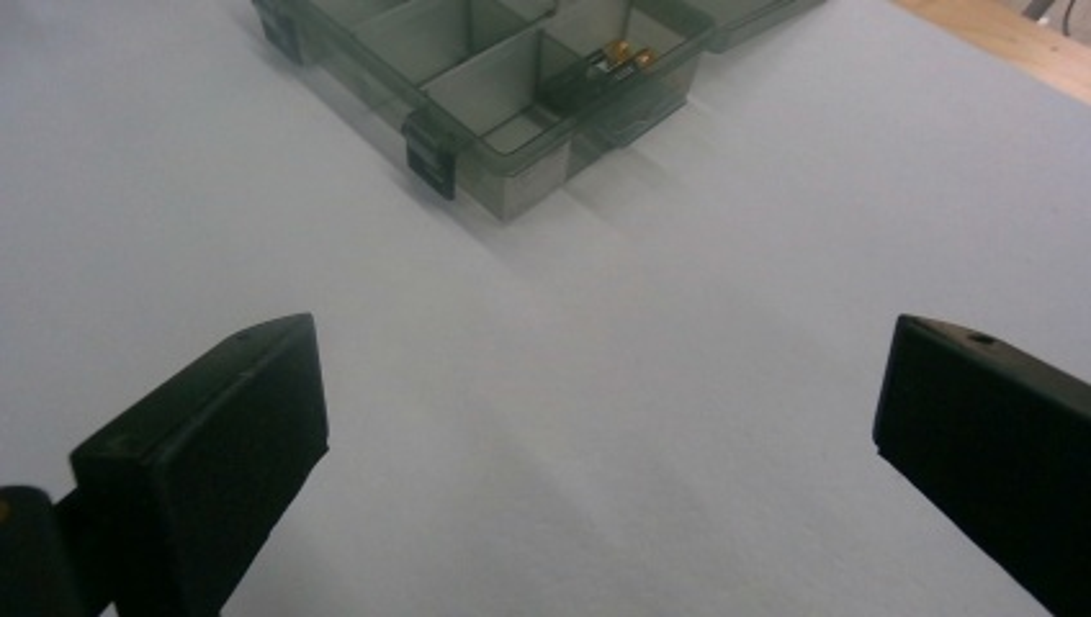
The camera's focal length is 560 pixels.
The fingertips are 0.088 meters off the table.
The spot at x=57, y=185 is 0.000 meters above the table.
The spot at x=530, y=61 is 0.028 meters above the table.
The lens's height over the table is 0.188 meters.
